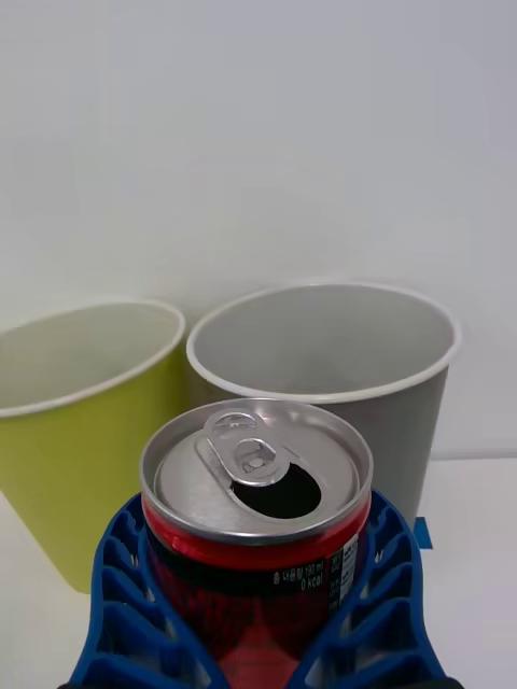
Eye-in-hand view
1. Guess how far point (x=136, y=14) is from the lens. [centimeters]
approximately 34.2 cm
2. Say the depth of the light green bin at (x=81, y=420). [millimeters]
approximately 289 mm
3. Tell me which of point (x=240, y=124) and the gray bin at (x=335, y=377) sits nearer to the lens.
point (x=240, y=124)
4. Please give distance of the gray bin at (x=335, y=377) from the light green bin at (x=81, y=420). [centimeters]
approximately 25.5 cm
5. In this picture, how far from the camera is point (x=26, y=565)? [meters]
approximately 0.435 m
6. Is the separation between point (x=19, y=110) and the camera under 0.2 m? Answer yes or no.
no
